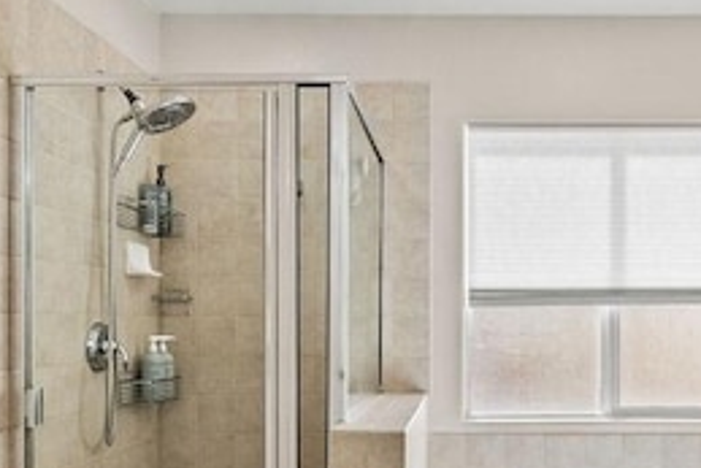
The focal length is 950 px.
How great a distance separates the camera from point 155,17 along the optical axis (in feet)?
12.1

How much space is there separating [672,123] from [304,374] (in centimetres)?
187

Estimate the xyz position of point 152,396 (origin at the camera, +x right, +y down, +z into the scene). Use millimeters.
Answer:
(-500, 420, 2469)

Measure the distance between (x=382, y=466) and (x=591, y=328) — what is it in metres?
1.51

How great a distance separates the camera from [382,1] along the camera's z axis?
346 centimetres

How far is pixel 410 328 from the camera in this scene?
3.52 metres

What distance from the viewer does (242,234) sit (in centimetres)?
246

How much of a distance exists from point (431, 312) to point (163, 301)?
1316 mm

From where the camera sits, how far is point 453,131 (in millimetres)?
3572

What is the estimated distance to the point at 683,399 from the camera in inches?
137

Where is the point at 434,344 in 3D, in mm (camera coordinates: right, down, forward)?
(319, 420, 3531)

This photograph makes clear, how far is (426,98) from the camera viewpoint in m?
3.58

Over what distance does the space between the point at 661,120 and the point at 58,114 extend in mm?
2119

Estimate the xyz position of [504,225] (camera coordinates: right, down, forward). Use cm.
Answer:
(59, -3, 358)

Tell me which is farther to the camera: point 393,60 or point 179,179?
point 393,60

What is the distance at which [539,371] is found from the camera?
3.54 meters

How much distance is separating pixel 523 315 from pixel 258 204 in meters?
1.47

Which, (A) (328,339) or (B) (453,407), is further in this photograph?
(B) (453,407)

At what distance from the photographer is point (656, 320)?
3511 mm

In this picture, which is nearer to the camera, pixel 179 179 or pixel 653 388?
pixel 179 179

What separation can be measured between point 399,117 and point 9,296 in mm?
1612
